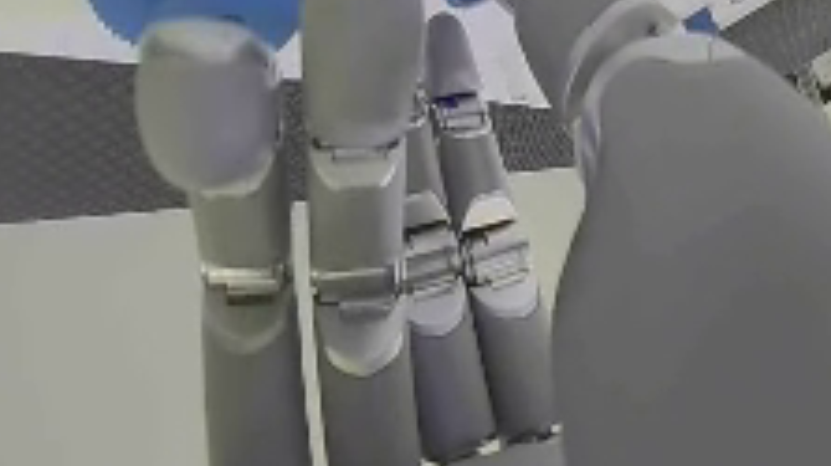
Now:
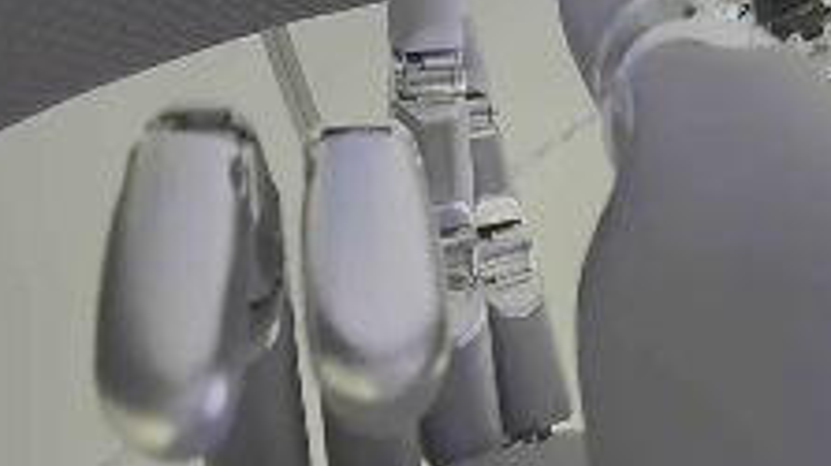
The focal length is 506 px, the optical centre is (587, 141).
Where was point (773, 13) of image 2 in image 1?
hidden
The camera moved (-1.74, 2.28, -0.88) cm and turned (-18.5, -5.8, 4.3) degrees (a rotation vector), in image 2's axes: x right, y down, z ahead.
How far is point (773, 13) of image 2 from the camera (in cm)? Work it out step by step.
Match in image 1: hidden, so can't triangulate
Depth by eye ~ 189.2 cm
